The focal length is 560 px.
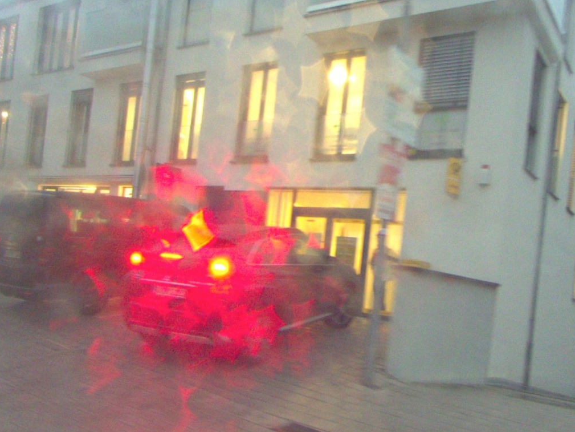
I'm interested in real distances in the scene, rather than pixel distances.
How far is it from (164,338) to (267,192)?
7.99m

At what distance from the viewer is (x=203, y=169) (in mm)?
15539

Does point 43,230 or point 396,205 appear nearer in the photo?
point 396,205

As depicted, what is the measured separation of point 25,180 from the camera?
2080 cm

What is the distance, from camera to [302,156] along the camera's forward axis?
44.6 ft

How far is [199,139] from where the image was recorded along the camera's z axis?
15.7m

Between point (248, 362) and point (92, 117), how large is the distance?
14.0 m

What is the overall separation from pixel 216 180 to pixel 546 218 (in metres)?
8.29

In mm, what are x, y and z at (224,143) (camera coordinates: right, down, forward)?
(-1627, -1797, 15194)

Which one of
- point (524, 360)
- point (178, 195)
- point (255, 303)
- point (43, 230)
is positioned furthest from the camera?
point (178, 195)

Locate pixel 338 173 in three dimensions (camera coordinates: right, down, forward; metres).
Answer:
(1.18, -0.91, 12.94)

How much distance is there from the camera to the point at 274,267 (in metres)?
7.16

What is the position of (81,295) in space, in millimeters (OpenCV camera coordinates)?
(-3353, 1267, 9350)

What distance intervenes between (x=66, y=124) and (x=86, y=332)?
13.0 m

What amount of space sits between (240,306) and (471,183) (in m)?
6.31

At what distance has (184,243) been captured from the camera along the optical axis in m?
6.83

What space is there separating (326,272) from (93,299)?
3985 millimetres

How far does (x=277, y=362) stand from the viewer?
7.19 m

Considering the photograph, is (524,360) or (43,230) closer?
(43,230)

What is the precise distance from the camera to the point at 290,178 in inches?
540

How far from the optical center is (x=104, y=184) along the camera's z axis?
59.4 ft

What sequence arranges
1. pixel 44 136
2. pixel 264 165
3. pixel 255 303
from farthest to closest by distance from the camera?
pixel 44 136 > pixel 264 165 > pixel 255 303

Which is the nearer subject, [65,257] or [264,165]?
[65,257]
